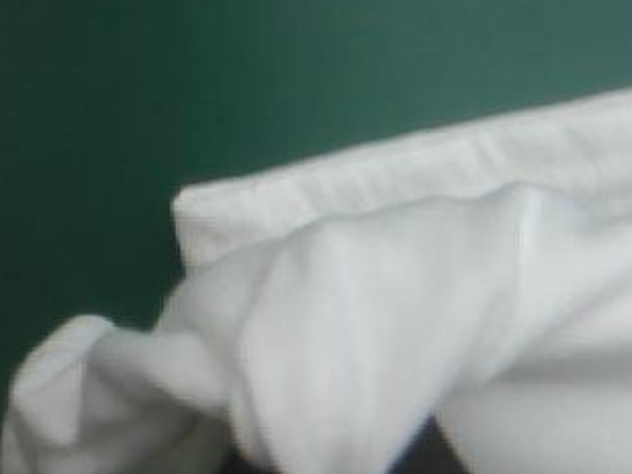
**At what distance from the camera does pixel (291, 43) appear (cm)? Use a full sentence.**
Pixel (291, 43) appears at a camera distance of 24.7 centimeters.

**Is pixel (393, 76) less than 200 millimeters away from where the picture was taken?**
No

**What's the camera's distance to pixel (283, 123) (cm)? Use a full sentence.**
The estimated depth of pixel (283, 123) from the camera is 24.5 centimeters.

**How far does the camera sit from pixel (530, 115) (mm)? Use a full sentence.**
From where the picture was taken, pixel (530, 115) is about 229 millimeters away.

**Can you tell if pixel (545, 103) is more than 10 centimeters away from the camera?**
Yes

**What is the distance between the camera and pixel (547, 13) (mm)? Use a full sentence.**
The range from the camera to pixel (547, 13) is 242 millimeters.

